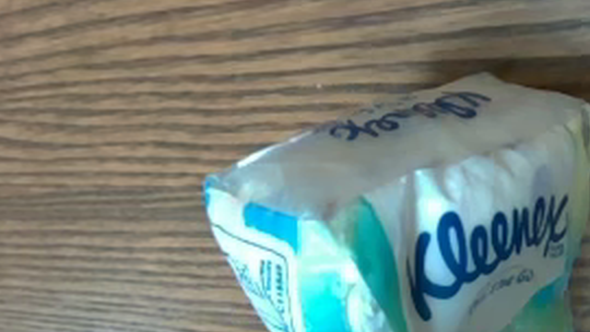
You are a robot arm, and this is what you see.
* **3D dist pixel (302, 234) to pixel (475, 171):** 0.020 meters
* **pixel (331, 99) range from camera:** 0.143 meters
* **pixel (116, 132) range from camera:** 0.179 meters
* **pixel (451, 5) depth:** 0.124 meters
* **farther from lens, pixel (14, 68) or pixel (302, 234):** pixel (14, 68)
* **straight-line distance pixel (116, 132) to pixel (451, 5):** 0.092 meters
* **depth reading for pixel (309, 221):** 0.068 meters
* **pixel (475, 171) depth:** 0.075 meters
